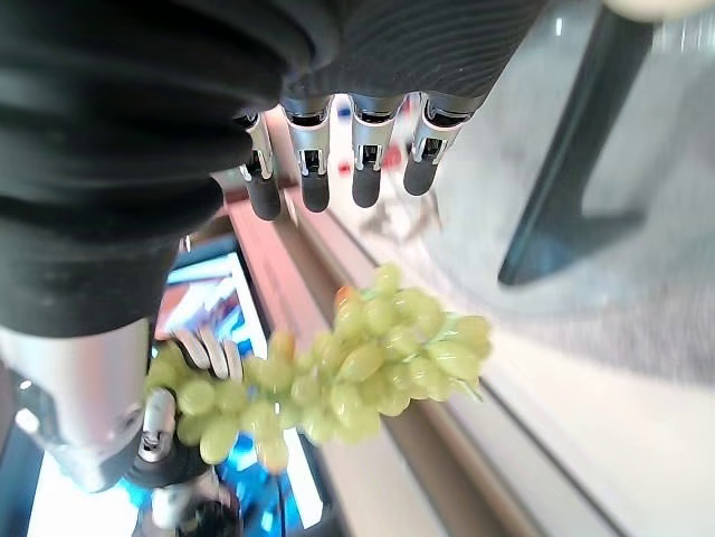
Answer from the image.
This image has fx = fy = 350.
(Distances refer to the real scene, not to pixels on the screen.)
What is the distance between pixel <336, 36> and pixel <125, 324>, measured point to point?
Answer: ~6.4 centimeters.
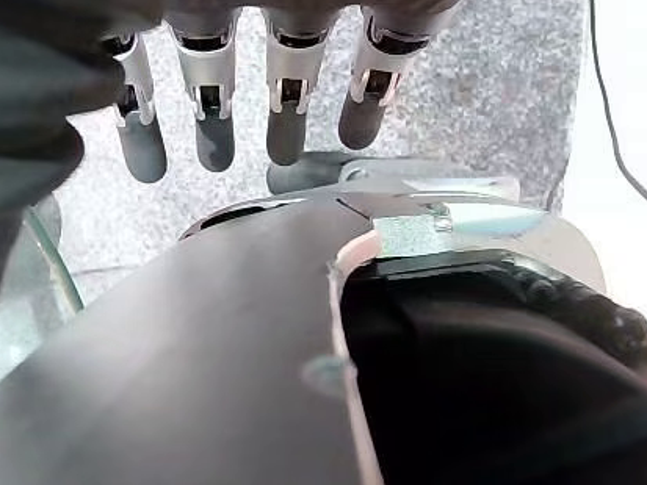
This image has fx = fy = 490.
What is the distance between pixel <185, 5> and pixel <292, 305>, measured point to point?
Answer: ~5.0 centimeters.
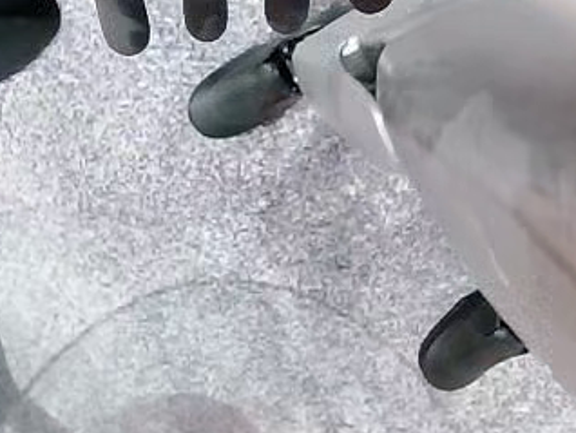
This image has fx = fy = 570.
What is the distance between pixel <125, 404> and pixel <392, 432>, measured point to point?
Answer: ~30.6 centimeters.
